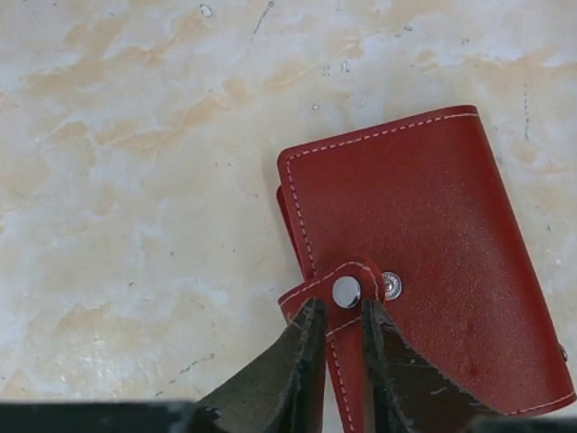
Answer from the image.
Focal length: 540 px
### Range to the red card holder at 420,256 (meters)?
0.173 meters

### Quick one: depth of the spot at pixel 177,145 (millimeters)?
206 millimeters

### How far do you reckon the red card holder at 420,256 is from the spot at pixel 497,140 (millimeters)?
57 millimeters

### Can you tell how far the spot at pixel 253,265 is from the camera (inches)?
7.7 inches

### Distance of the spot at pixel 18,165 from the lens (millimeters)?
212 millimeters

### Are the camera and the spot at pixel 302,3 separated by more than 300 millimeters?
No

